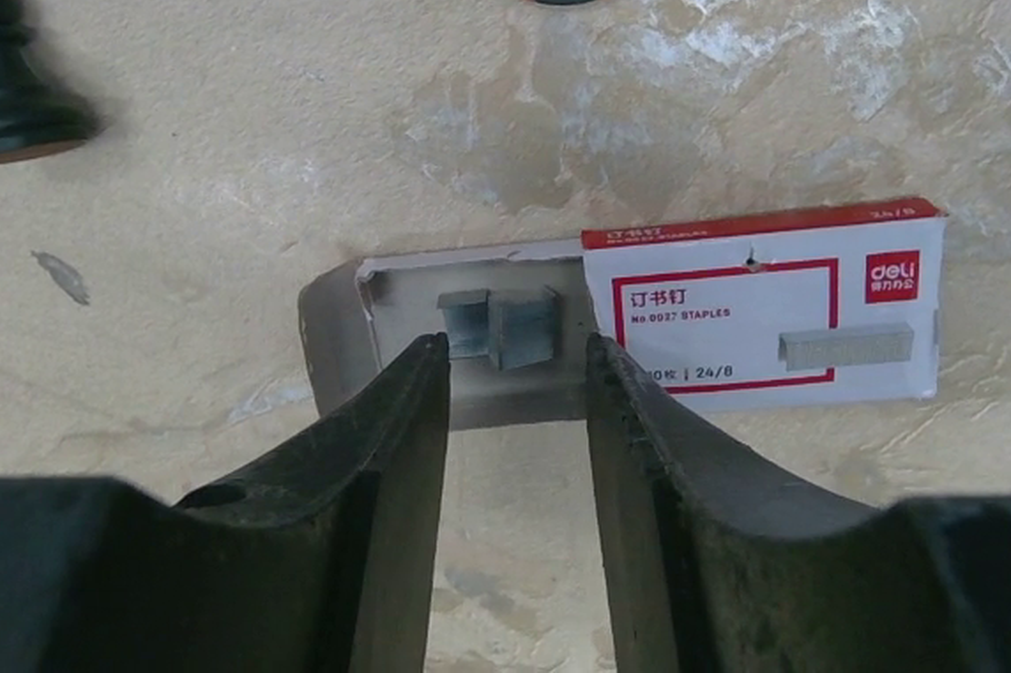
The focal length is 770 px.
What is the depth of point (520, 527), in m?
0.18
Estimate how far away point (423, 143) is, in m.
0.15
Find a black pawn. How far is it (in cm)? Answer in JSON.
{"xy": [7, 82], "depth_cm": 13.5}
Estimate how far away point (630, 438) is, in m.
0.09
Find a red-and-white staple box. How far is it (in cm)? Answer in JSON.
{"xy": [759, 306], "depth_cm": 14.7}
